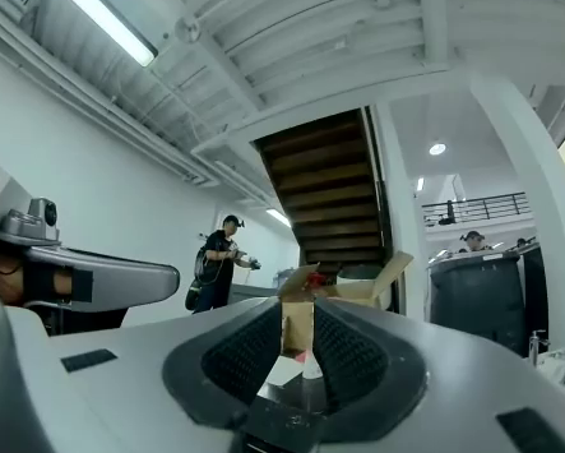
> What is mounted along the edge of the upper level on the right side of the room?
A black railing
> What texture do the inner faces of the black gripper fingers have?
They are covered in a regular pattern of small bumps or dimples.
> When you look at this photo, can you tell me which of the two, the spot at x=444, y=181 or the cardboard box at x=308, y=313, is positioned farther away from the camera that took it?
the spot at x=444, y=181
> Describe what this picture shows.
A wide-angle view from a gripper with black fingers pointing toward an open cardboard box, in a white room with a dark staircase overhead and people working in the background.
